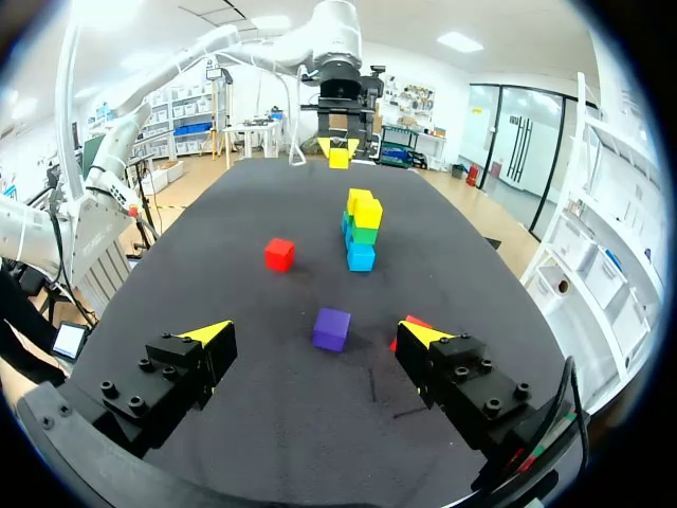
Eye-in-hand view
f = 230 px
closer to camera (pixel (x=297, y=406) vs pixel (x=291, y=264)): pixel (x=297, y=406)
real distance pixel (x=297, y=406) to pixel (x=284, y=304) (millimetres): 119
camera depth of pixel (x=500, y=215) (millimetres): 2709
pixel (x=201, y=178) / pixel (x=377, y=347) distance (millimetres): 3588
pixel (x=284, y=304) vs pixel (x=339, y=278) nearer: pixel (x=284, y=304)
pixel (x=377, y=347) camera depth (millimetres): 206
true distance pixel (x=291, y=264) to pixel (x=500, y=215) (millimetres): 3755
